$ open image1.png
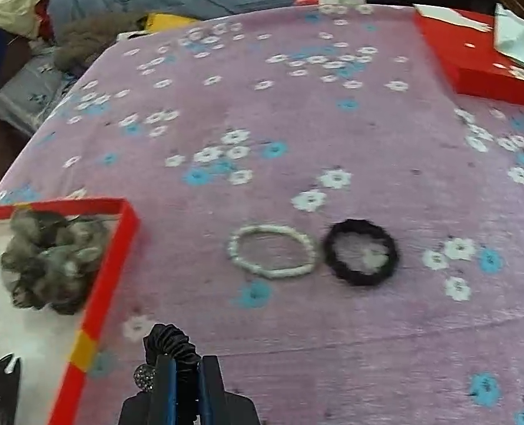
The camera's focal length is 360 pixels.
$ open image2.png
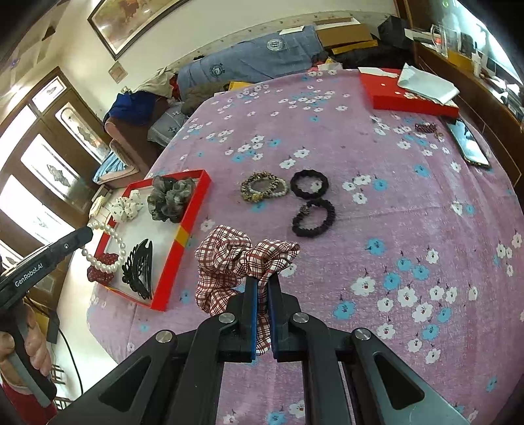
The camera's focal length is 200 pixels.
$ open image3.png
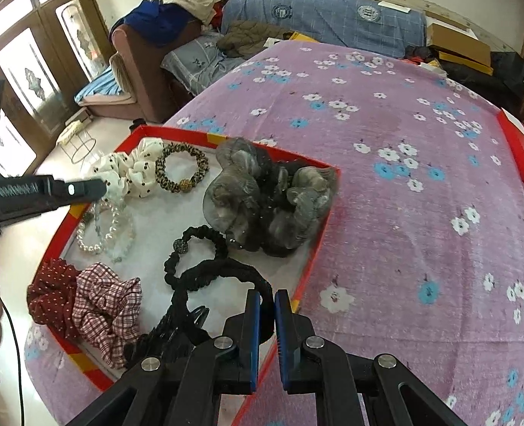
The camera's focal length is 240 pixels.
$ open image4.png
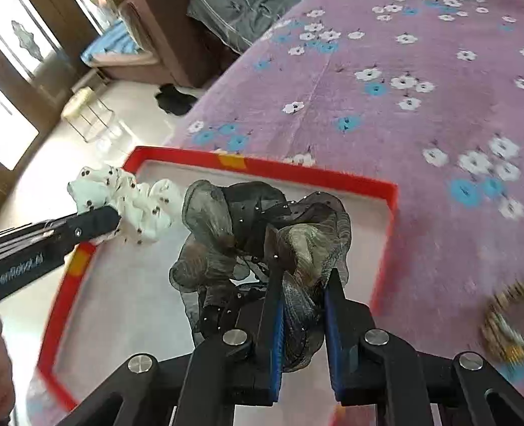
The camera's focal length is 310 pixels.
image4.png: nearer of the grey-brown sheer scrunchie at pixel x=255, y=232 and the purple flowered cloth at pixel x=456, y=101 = the grey-brown sheer scrunchie
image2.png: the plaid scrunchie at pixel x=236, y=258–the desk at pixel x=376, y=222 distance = 194mm
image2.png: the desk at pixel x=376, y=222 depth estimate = 226mm
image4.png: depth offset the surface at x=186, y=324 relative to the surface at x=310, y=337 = 114mm
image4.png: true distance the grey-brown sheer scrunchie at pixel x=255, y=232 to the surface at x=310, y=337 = 51mm
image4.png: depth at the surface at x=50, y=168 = 2278mm
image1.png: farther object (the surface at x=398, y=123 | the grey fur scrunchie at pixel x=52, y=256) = the surface at x=398, y=123
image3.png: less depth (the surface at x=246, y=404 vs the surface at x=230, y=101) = the surface at x=246, y=404
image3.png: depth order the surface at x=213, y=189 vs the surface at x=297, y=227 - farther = the surface at x=213, y=189
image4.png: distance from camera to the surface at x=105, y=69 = 2406mm
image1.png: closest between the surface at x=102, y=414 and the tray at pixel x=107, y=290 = the surface at x=102, y=414
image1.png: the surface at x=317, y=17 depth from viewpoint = 551mm
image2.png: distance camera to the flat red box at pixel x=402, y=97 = 282mm
